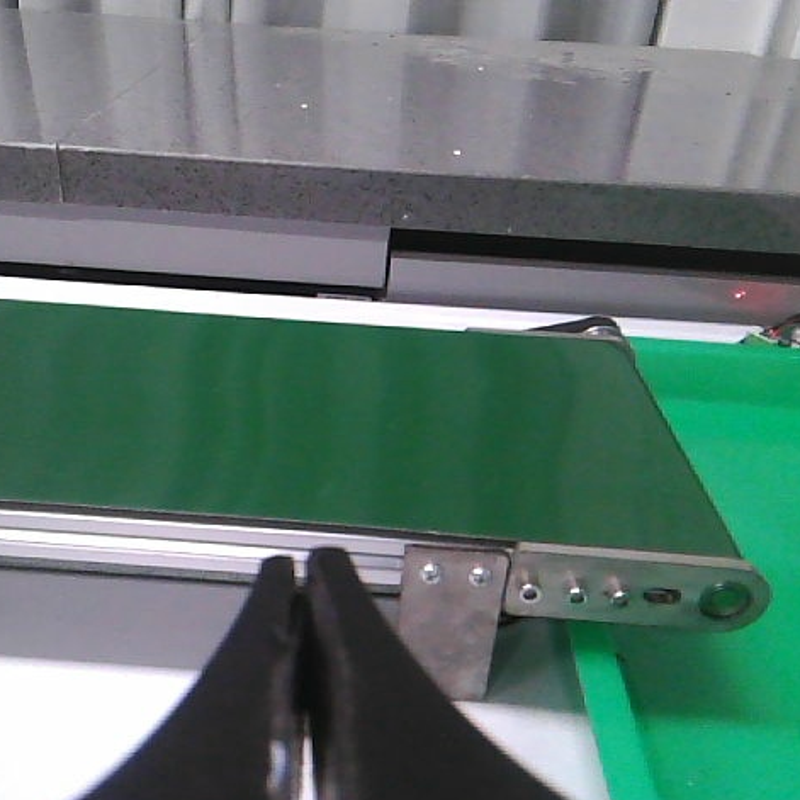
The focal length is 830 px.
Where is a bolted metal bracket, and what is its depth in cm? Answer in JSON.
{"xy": [452, 586], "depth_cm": 27.5}
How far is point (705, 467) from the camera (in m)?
0.429
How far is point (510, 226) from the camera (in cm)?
54.3
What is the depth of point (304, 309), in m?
0.570
